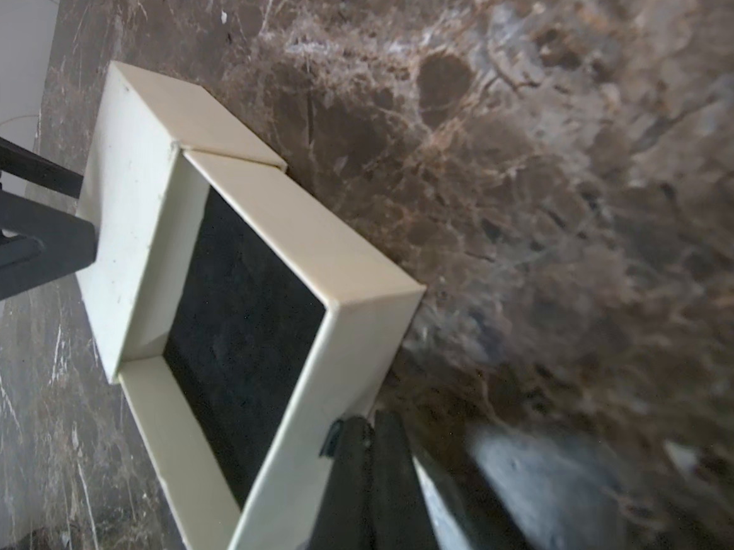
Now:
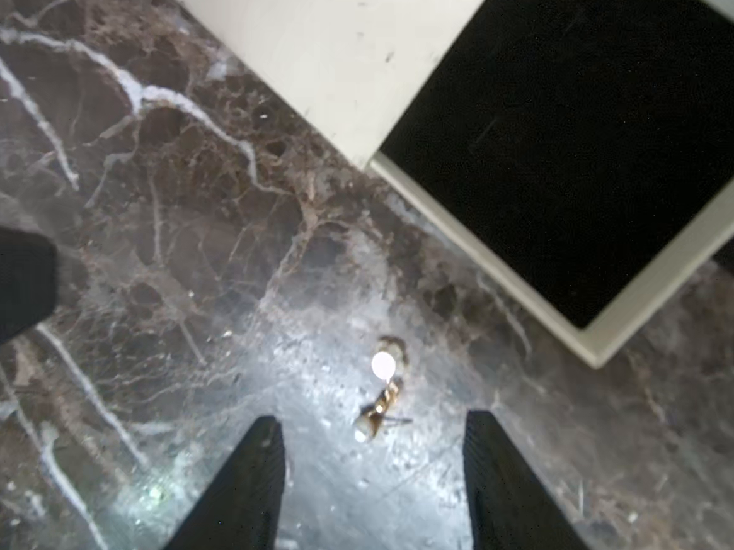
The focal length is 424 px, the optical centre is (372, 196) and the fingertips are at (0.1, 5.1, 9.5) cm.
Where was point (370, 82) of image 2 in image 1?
[113, 315]
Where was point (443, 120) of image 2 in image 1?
[184, 333]
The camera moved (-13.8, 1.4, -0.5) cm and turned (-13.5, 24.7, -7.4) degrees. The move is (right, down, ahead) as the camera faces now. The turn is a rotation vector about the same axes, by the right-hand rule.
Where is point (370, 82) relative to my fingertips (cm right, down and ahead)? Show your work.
Match in image 1: (113, 315)
Lens distortion: small
With the camera's turn undone = (113, 315) rotated by (13.5, -24.7, 7.4) degrees = (-253, 179)
Shift in x = -253 - 370 = -623 px
Pixels from centre = -253 - 372 = -625 px
Depth = (focal length * move right - pixels from centre * move ahead) / shift = (424 * (-13.8) - (-625) * (-0.5)) / (-623) = (-5851.2 - 312.5) / (-623) = -6163.7 / (-623) = 9.9 cm
Right of the camera: about -0.1 cm
Down from the camera: about -2.5 cm
Offset = (right, down, depth) - fingertips = (-0.1, -2.5, 9.9) - (0.1, 5.1, 9.5) = (-0.2, -7.6, 0.4) cm
Would the fingertips close on that exact spot? no
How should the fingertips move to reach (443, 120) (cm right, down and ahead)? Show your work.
Match in image 1: (184, 333)
Lens distortion: small
With the camera's turn undone = (184, 333) rotated by (13.5, -24.7, 7.4) degrees = (-106, 211)
Shift in x = -106 - 443 = -549 px
Pixels from centre = -106 - 372 = -478 px
Depth = (focal length * move right - pixels from centre * move ahead) / shift = (424 * (-13.8) - (-478) * (-0.5)) / (-549) = (-5851.2 - 239) / (-549) = -6090.2 / (-549) = 11.1 cm
Right of the camera: about 1.8 cm
Down from the camera: about -1.8 cm
Offset = (right, down, depth) - fingertips = (1.8, -1.8, 11.1) - (0.1, 5.1, 9.5) = (1.7, -6.9, 1.6) cm
Would the fingertips close on that exact spot? no
